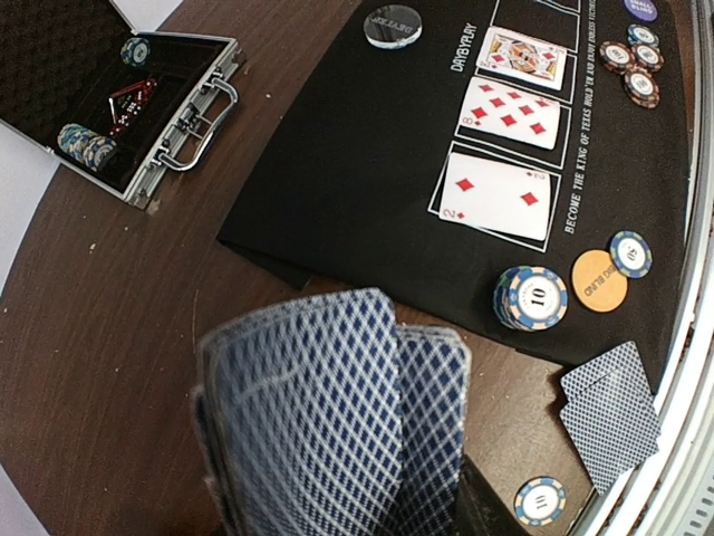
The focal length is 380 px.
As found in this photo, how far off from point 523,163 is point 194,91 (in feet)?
1.04

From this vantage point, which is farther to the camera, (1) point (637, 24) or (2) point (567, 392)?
(1) point (637, 24)

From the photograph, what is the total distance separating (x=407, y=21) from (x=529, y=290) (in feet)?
0.97

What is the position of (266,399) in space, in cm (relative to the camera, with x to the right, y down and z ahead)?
(-1.7, 2.0, 5.7)

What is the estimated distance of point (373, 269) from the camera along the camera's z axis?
27.3cm

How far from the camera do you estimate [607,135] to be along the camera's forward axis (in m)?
0.27

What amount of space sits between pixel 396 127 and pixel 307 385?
284mm

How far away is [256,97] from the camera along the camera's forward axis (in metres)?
0.34

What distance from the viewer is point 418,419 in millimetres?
76

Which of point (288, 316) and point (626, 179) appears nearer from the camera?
point (288, 316)

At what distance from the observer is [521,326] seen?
22.2 cm

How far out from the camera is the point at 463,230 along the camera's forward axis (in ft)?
0.90

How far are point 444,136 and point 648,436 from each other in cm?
29.0

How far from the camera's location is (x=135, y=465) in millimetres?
277

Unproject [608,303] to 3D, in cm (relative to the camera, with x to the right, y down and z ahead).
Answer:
(18.1, 1.8, 24.3)

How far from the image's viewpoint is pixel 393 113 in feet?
1.01

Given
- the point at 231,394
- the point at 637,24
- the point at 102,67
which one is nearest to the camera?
the point at 231,394

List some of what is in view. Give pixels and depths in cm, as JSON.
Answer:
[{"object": "silver-grey button", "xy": [394, 25], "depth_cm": 32.4}]
